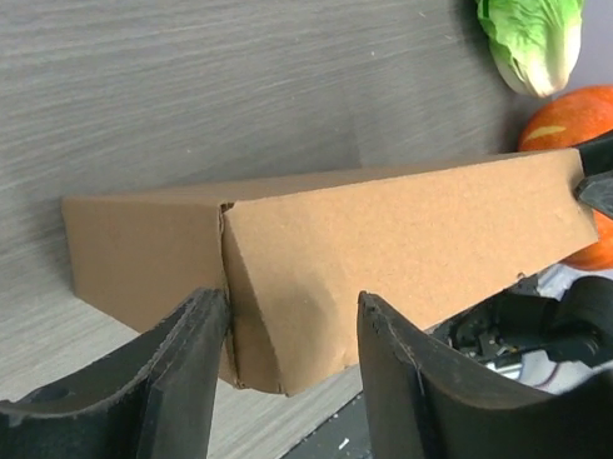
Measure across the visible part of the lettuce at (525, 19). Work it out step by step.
Actual size ≈ 11.9 cm
Edge pixels: (485, 33), (584, 0)
Apparent size = √((584 - 485)² + (33 - 0)²) = 104 px
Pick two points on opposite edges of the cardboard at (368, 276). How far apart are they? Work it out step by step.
Actual size ≈ 25.5 cm
Edge pixels: (93, 304), (560, 258)
Apparent size = √((560 - 93)² + (304 - 258)²) = 469 px
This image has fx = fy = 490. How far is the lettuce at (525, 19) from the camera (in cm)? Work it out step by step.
Depth = focal length · actual size / apparent size = 490 · 11.9 / 104 = 56.1 cm
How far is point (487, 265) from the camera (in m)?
0.226
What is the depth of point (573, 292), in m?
0.516
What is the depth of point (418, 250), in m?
0.196
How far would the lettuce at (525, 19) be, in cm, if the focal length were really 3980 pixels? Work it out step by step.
Depth = focal length · actual size / apparent size = 3980 · 11.9 / 104 = 455.4 cm
